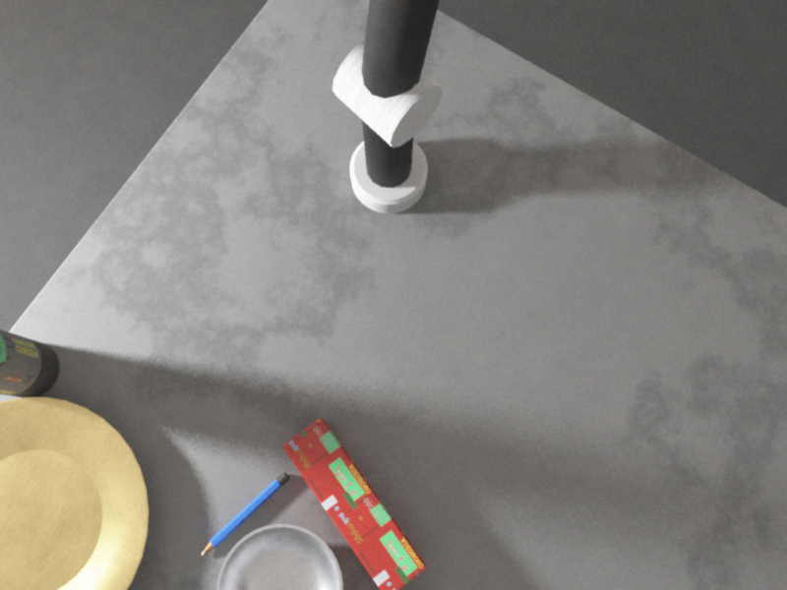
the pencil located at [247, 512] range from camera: 28 in.
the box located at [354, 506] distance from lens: 27 in.
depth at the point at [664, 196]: 31 in.
